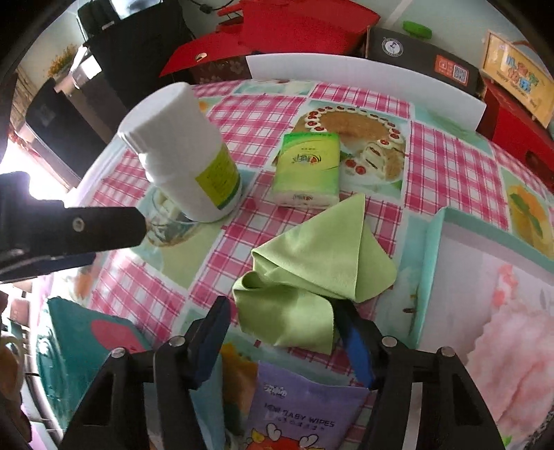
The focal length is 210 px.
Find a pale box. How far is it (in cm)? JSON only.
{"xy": [429, 262], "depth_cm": 10.2}
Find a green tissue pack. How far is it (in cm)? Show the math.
Pixel: (306, 170)
Edge pixels: (275, 169), (339, 170)
Apparent size = √((339 − 275)² + (170 − 169)²) = 64 px
Physical size ≈ 4.6 cm
Depth = focal length × physical size ÷ apparent size = 210 × 4.6 ÷ 64 = 15.1 cm
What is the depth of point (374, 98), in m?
0.198
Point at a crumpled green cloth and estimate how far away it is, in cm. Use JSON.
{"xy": [311, 273], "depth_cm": 11.3}
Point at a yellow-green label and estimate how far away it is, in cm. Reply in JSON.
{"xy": [219, 178], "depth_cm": 13.4}
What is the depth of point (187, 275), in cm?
15.2
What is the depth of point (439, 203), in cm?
13.7
